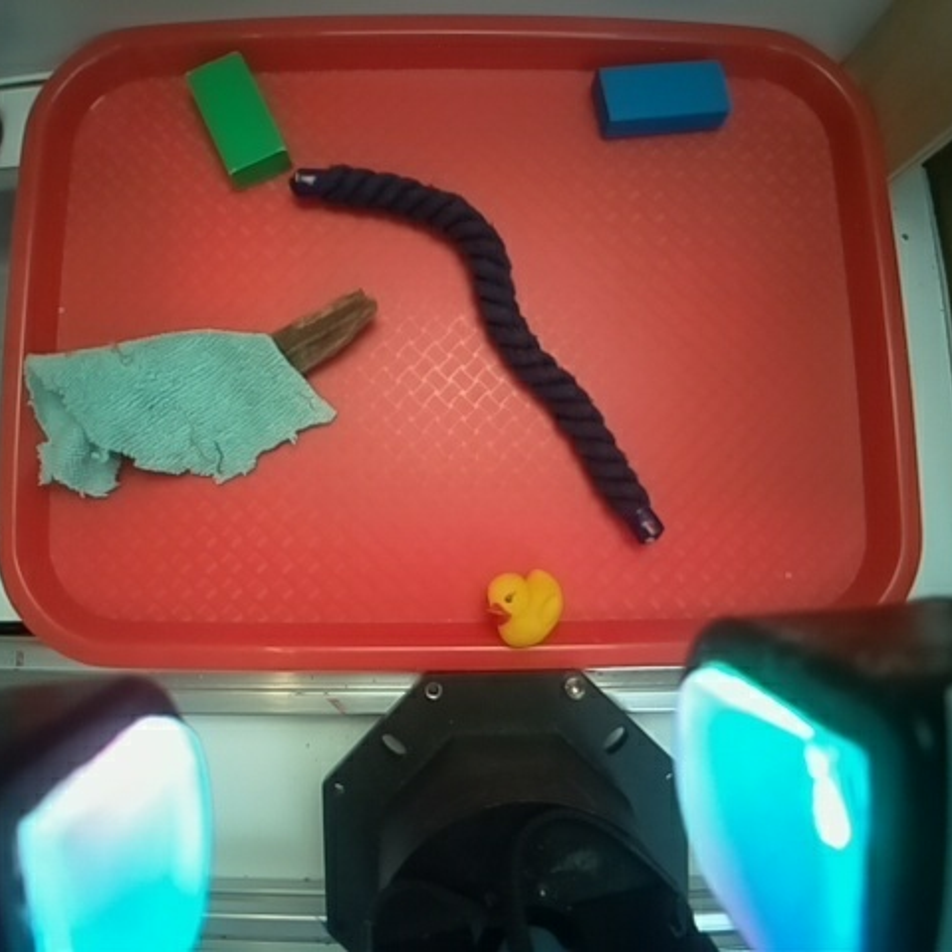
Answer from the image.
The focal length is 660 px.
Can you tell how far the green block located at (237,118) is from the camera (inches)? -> I'd say 12.1 in.
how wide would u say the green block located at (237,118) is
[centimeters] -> I'd put it at 3.2 cm.
